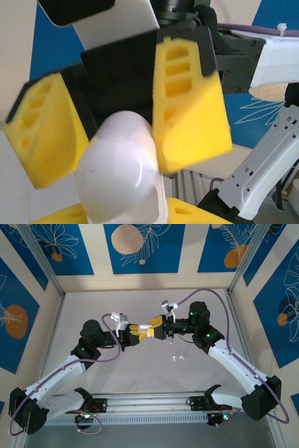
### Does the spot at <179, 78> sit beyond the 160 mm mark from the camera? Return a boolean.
False

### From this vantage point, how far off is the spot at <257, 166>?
Around 424 mm.

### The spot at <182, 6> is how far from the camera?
Around 211 mm.

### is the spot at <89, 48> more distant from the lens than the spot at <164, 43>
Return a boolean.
True

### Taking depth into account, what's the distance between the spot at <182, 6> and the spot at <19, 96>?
Around 145 mm.

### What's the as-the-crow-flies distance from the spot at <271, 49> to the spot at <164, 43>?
Around 201 mm.

